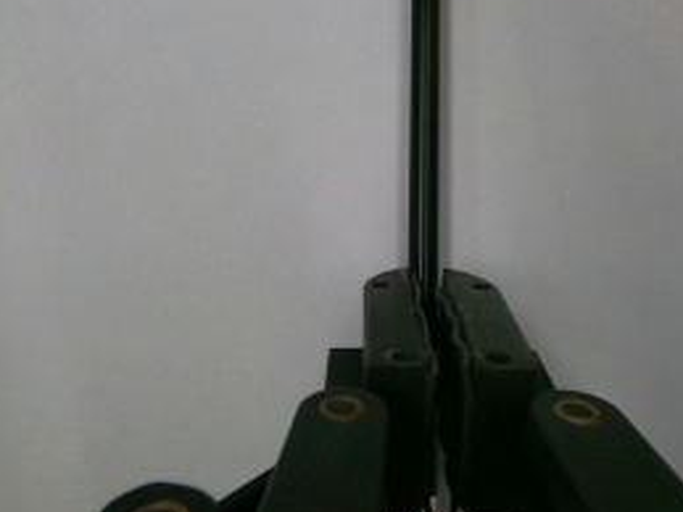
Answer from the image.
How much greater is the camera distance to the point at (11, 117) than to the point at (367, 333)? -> The point at (11, 117) is farther by 5.8 cm.
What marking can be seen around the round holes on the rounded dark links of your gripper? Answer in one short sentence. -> There are brass-coloured rings around the holes.
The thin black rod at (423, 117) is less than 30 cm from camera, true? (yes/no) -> Yes
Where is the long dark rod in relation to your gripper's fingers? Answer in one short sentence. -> It is between the tips of the two fingers, extending away from them.
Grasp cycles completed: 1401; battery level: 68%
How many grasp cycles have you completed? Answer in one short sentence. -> I have completed 1401 grasp cycles.
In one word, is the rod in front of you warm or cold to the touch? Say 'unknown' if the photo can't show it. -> Unknown
